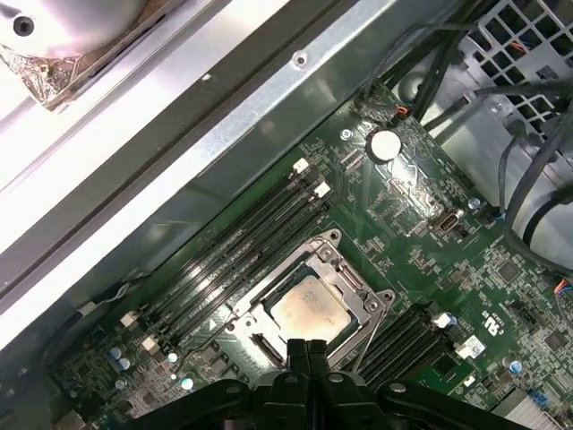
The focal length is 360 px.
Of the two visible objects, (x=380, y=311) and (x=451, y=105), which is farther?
(x=451, y=105)

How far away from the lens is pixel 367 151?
0.798 ft

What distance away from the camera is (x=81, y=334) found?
23.3 cm

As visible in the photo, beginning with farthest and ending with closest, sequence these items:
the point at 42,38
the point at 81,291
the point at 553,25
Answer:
the point at 42,38
the point at 553,25
the point at 81,291

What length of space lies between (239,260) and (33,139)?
18.3cm

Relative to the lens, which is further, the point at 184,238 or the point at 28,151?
the point at 28,151

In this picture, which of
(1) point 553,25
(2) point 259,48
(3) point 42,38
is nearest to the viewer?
(2) point 259,48

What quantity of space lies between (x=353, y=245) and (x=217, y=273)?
9.4 centimetres

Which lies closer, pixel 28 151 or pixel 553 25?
pixel 553 25

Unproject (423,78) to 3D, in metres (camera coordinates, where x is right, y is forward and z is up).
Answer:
(0.101, 0.258, 0.103)

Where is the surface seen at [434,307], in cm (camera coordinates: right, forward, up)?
(9.5, 22.4, -5.6)

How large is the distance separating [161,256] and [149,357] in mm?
70

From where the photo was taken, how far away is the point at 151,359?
24.0 cm

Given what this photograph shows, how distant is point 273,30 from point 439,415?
0.370 feet

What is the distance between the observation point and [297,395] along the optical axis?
0.101 meters

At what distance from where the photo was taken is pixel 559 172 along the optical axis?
25.4 cm

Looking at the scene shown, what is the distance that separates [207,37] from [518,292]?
292 millimetres

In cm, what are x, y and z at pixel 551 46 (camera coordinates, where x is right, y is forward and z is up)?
(15.1, 19.9, 9.8)

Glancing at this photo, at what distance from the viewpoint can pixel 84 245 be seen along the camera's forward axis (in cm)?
9.3

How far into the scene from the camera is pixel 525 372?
0.799 feet

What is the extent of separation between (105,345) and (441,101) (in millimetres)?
295

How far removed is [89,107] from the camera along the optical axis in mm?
266

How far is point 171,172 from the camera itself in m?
0.094
